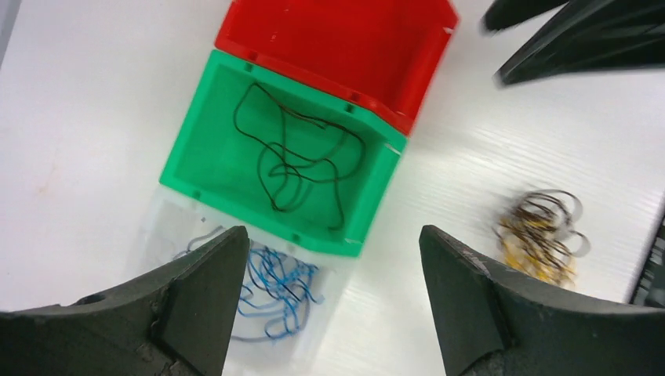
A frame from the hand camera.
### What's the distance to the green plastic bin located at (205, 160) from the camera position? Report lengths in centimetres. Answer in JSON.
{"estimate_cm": 31.4}

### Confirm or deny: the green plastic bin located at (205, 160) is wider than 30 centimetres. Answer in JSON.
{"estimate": false}

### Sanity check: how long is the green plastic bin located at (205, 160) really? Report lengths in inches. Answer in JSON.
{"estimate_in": 7.0}

